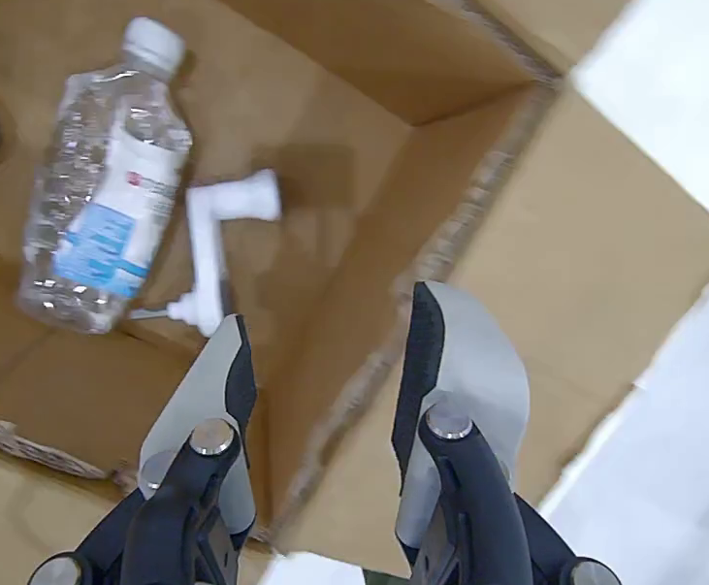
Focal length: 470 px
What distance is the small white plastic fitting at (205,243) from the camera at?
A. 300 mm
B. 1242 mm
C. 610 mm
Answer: A
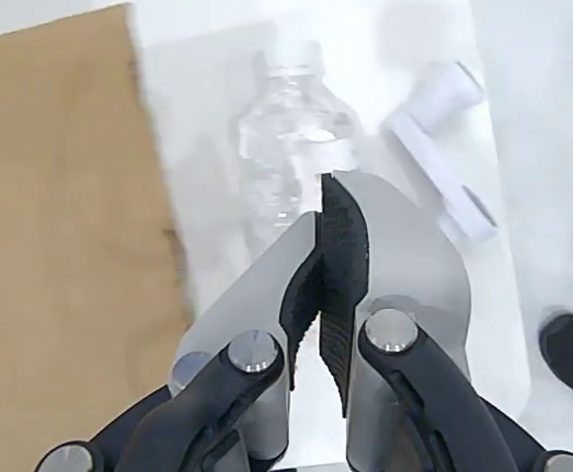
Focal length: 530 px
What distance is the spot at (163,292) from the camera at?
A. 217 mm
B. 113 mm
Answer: A
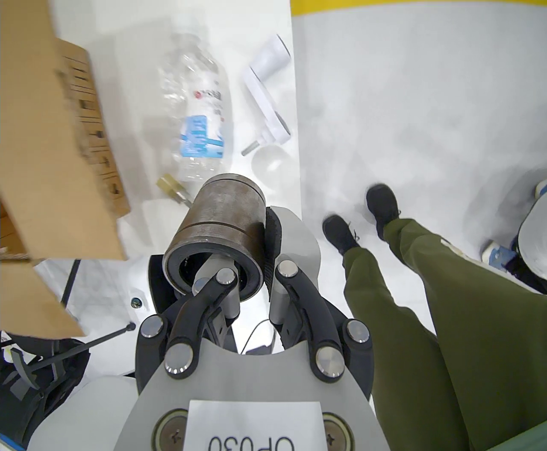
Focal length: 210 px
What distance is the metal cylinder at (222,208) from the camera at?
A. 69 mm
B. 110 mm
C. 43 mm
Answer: B
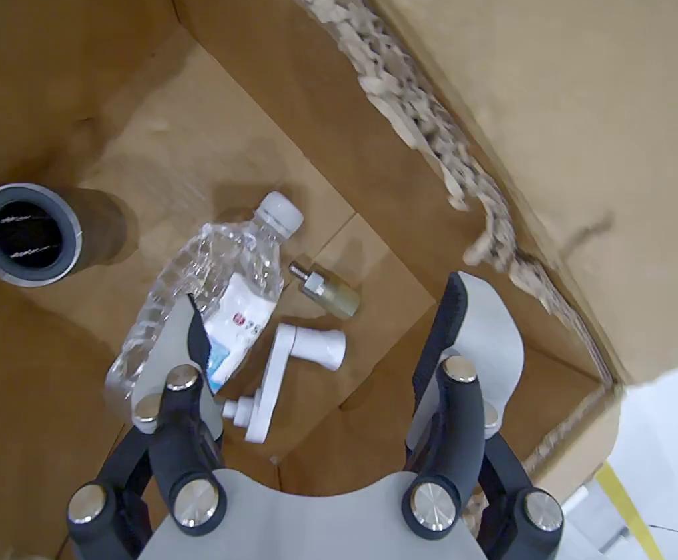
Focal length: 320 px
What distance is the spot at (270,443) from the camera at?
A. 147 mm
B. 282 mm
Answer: B
